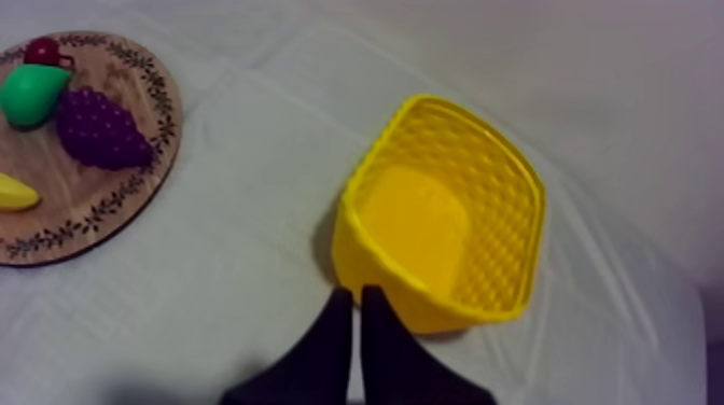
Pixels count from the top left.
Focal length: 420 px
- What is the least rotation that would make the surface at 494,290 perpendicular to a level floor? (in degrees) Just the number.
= 14
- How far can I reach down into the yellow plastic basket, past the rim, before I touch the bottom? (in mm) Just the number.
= 103
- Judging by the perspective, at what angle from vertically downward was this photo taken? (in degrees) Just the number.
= 38
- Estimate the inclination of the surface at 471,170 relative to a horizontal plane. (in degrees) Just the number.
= 81
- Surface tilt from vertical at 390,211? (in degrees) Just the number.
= 89
